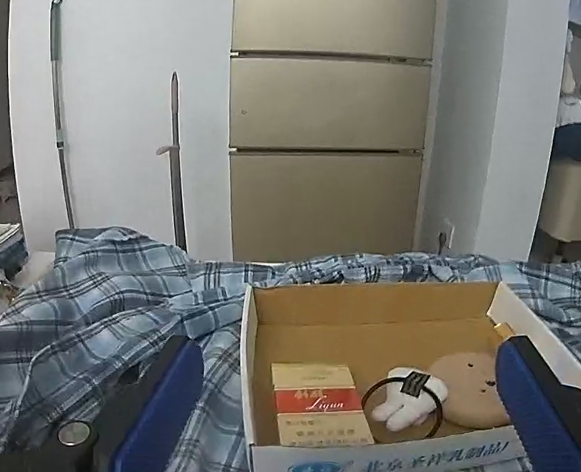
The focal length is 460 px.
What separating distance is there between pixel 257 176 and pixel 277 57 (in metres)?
0.311

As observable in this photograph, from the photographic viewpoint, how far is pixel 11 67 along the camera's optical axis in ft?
4.727

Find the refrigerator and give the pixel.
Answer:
[343, 16]

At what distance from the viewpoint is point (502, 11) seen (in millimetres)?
1142

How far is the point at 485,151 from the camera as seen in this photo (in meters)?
1.320

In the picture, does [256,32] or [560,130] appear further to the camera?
[560,130]

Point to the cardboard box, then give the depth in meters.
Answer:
(395,464), 0.235 meters

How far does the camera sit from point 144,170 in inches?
65.01

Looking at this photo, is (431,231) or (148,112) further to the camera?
(431,231)

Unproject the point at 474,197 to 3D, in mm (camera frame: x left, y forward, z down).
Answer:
(-602, 1410, -127)

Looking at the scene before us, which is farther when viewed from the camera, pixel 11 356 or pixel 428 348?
pixel 428 348

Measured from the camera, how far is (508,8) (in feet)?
3.637

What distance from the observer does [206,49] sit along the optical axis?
1498mm

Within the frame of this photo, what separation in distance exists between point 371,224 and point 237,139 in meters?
0.436

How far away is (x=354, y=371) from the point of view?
0.347 metres

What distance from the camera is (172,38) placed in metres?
1.472

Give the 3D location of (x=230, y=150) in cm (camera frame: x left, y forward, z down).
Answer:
(15.7, 115.3, -21.8)

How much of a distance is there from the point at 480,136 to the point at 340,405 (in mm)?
1279

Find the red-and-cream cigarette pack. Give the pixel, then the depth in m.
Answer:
(323,402), 0.280 m

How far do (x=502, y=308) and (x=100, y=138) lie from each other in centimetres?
157.0
